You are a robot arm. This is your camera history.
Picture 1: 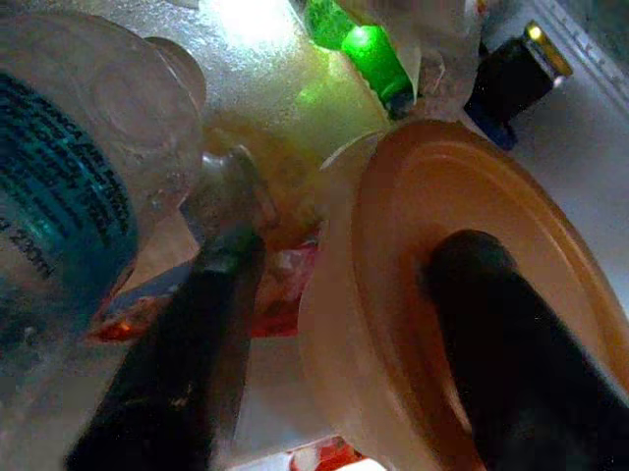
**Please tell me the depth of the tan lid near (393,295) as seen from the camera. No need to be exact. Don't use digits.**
Eight centimetres.

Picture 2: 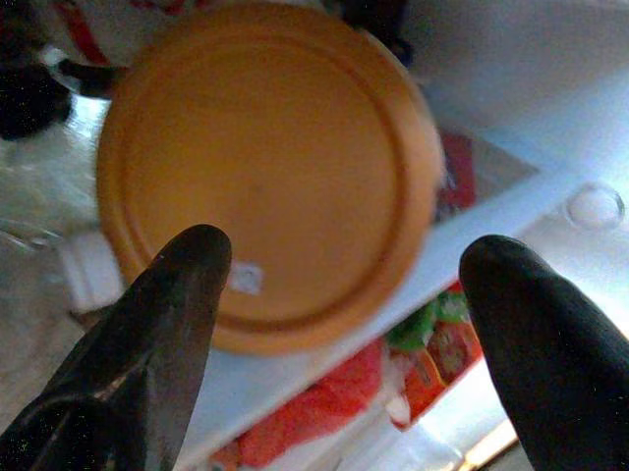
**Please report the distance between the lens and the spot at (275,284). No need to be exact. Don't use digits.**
Fifteen centimetres.

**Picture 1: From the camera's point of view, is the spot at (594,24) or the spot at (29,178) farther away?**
The spot at (594,24).

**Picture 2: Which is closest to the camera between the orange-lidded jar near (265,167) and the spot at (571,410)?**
The spot at (571,410).

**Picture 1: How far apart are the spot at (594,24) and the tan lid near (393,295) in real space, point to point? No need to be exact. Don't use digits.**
Forty-four centimetres.

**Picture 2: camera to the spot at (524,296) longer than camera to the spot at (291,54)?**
No.

